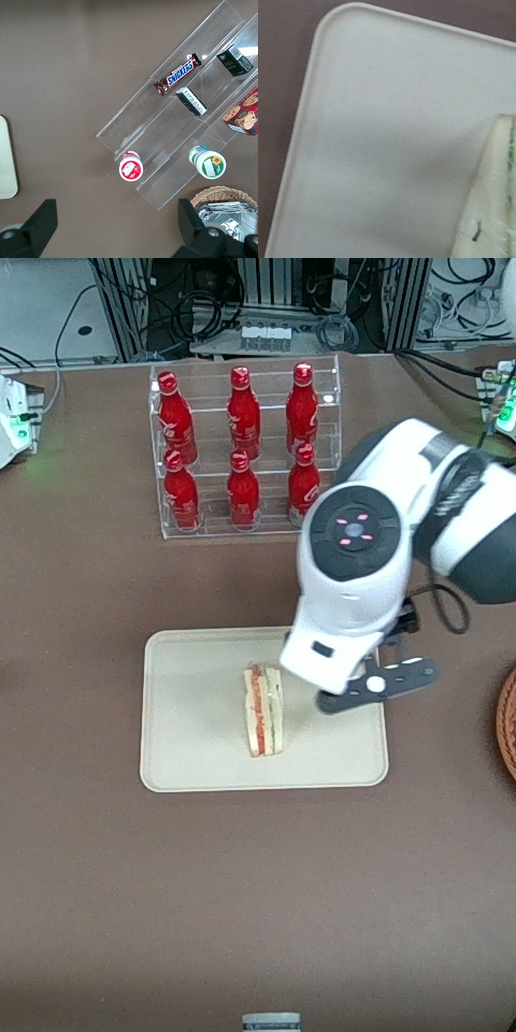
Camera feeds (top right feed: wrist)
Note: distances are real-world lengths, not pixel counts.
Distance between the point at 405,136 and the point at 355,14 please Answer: The distance from the point at 405,136 to the point at 355,14 is 10.8 centimeters.
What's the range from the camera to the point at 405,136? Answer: The range from the camera to the point at 405,136 is 41.3 centimeters.
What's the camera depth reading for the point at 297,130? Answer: In this image, the depth of the point at 297,130 is roughly 41.3 centimeters.
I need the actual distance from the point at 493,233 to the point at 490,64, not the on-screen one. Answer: The actual distance between the point at 493,233 and the point at 490,64 is close to 13.6 centimeters.
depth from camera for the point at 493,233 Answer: The range from the camera to the point at 493,233 is 39.6 centimeters.
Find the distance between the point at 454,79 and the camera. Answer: The photo places the point at 454,79 at a depth of 40.3 centimeters.
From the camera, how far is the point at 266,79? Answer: The range from the camera to the point at 266,79 is 40.7 centimeters.
